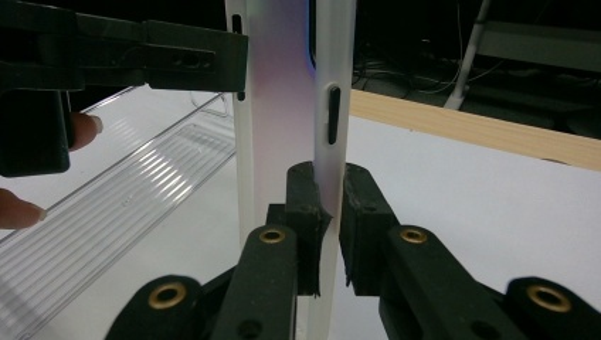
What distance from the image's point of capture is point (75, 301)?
8.57 inches

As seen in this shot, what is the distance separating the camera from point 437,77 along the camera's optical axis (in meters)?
1.679

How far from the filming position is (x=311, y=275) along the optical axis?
8.0 cm

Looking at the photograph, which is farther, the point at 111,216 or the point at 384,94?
the point at 384,94

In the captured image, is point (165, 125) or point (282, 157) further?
point (165, 125)

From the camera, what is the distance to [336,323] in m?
0.197

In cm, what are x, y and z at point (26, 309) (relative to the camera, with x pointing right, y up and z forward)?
(-19.1, -9.8, 21.4)

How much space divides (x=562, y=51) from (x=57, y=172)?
1.664 m

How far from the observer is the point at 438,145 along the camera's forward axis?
322mm

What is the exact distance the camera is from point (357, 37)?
1.849 meters

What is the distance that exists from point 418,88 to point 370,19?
48.0 centimetres

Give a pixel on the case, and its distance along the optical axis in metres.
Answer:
(279, 105), 0.123 metres

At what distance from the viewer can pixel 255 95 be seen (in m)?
0.124

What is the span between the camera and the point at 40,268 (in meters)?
0.238

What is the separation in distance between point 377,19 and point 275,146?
70.45 inches

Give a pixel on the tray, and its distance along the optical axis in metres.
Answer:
(128, 206), 0.281 metres

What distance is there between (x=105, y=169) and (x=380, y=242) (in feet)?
1.094

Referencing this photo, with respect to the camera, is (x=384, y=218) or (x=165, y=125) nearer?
(x=384, y=218)

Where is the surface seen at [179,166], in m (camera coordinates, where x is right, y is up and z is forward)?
(-0.124, 0.004, 0.319)
